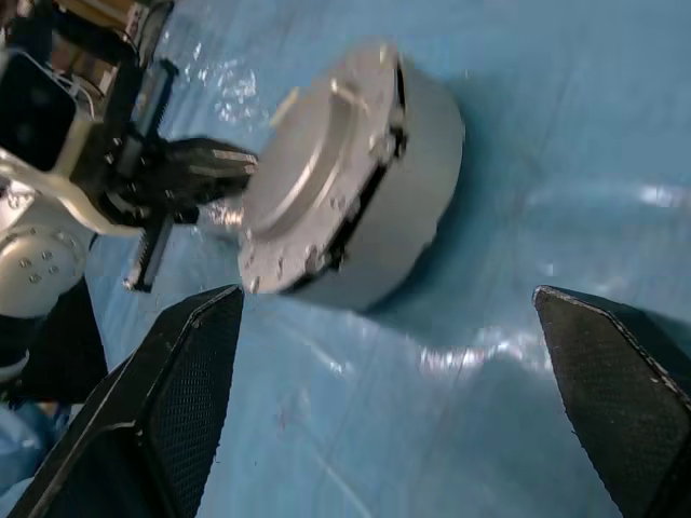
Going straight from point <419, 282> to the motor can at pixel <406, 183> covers 39 mm.
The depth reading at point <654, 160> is 95 mm.
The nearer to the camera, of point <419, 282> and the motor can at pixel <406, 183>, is the motor can at pixel <406, 183>.
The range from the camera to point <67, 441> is 55 mm.
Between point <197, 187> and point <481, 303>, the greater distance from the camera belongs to point <197, 187>.
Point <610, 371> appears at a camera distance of 73 mm.
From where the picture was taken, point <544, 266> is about 109 mm away.
